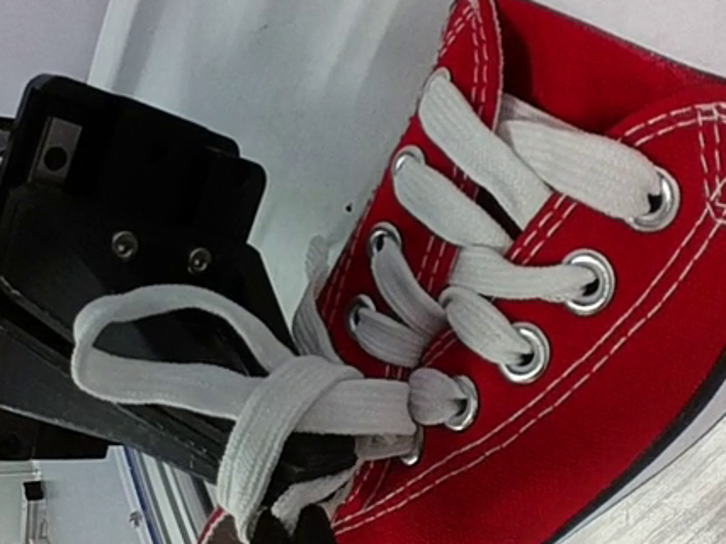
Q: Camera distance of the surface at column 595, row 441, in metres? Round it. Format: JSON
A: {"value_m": 0.09}
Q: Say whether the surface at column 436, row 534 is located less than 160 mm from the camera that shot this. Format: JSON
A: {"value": true}
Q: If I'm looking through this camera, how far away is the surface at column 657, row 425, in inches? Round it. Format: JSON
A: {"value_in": 3}
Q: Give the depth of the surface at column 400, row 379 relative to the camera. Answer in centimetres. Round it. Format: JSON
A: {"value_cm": 11}
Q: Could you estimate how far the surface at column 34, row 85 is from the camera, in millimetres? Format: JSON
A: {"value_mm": 121}
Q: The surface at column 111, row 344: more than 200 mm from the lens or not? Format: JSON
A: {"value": false}
